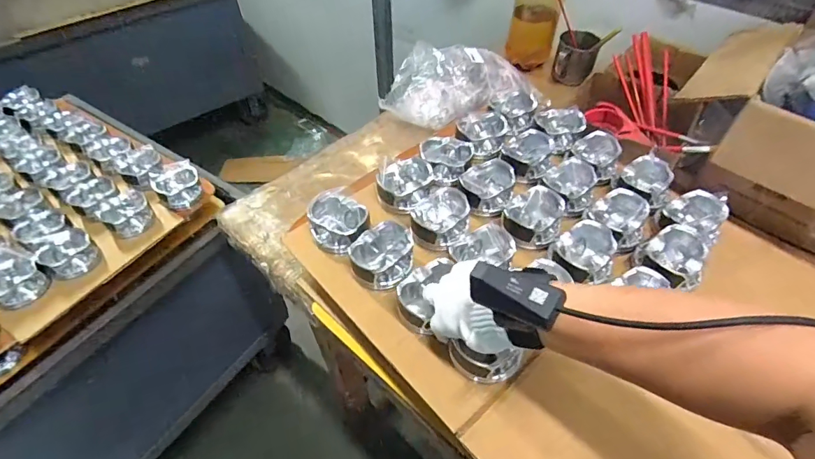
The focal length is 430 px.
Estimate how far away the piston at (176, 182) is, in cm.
87.9
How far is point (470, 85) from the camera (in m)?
0.794
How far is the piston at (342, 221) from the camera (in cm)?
59.1
